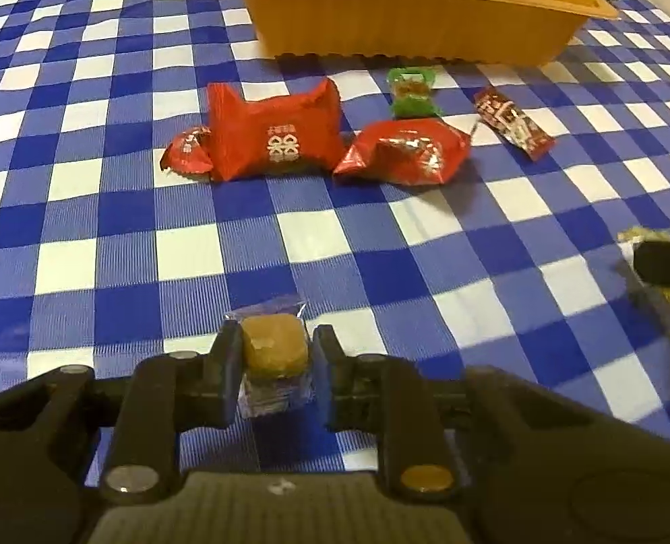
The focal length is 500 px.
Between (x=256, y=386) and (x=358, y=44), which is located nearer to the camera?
(x=256, y=386)

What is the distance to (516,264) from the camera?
0.716 ft

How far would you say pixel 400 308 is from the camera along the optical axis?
0.20 metres

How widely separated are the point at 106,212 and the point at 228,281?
7.0cm

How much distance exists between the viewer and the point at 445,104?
28.7 cm

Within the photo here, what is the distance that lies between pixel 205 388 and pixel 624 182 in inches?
10.51

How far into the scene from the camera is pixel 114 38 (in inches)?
12.08

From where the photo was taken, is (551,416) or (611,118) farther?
(611,118)

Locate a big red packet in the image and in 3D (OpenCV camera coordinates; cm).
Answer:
(273,133), at (-2.8, -6.3, 22.1)

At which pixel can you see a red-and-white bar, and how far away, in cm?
(511,119), 26.5 cm

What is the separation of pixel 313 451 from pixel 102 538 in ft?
0.39

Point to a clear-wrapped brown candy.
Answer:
(274, 352)

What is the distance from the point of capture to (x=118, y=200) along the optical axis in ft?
0.72

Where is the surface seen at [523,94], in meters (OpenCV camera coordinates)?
(0.128, -0.114, 0.304)

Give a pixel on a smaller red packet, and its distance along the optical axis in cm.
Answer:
[404, 150], 22.2 cm

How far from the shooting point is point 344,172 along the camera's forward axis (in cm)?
23.3

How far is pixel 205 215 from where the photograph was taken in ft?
0.72

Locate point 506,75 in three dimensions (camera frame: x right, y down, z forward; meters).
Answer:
(0.122, -0.132, 0.315)

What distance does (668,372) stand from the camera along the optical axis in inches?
7.39

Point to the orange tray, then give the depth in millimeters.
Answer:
(400, 15), 275 millimeters

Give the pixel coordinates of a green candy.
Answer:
(411, 93)

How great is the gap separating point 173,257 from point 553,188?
0.20 m
